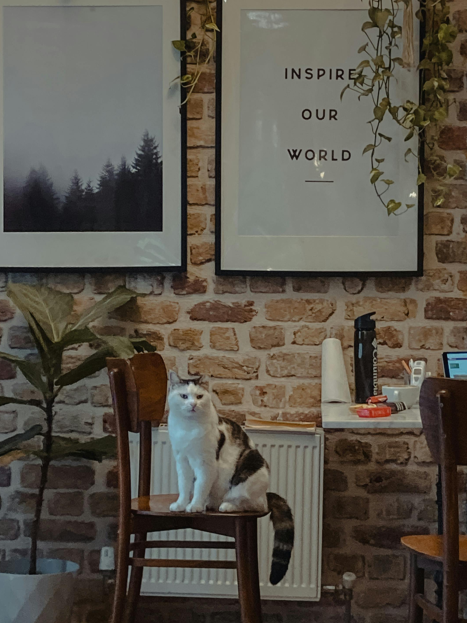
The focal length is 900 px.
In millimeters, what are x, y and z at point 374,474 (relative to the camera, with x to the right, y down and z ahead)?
(539, 621, 3455)

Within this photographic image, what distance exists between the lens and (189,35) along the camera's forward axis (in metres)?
3.46

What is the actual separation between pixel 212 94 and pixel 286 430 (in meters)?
1.31

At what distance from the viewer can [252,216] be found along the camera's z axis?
3447 millimetres

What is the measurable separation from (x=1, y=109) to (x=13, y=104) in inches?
2.0

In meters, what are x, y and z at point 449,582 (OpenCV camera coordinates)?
(0.52, 0.65, 2.19)

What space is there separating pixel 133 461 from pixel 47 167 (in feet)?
3.85

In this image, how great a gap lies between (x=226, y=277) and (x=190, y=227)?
24 centimetres

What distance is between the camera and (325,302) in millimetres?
3467

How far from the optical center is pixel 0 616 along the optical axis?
316cm

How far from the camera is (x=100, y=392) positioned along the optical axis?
11.5ft

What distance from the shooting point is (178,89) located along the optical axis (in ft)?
11.3

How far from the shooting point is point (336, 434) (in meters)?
3.47

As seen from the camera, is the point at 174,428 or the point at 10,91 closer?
the point at 174,428

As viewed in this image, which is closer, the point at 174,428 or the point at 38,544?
the point at 174,428

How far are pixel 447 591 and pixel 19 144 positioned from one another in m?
2.28

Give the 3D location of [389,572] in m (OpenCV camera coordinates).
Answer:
(0.59, 0.99, 3.44)

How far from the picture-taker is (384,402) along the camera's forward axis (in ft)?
9.73

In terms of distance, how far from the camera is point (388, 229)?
3.41 metres

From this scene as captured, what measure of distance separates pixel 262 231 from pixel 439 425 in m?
1.48

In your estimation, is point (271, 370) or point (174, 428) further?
point (271, 370)
